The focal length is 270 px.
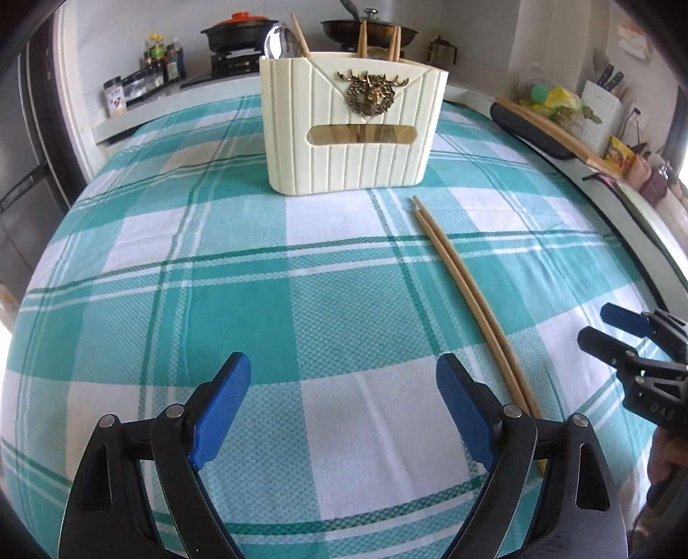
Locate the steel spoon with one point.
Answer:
[282,41]

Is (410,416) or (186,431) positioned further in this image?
(410,416)

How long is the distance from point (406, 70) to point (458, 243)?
0.150 m

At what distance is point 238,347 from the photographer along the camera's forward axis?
0.140m

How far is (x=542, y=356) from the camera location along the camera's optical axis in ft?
0.470

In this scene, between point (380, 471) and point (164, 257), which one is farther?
point (164, 257)

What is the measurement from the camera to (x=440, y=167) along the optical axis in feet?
0.957

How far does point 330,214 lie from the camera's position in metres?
0.216

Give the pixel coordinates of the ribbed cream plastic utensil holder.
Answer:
[353, 125]

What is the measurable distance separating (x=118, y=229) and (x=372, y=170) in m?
0.263

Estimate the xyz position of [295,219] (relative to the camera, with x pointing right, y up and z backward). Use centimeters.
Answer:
(-3.7, 5.3, -21.0)

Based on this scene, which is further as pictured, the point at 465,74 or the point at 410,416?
the point at 465,74

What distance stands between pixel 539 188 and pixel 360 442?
16.30 inches

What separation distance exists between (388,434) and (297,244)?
14.1cm

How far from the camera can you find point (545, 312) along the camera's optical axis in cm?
16.7

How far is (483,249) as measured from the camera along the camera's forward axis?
0.671 feet

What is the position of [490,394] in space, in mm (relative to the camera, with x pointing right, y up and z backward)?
(52, -38, -77)

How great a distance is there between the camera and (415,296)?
170 mm

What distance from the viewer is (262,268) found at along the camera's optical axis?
176 mm
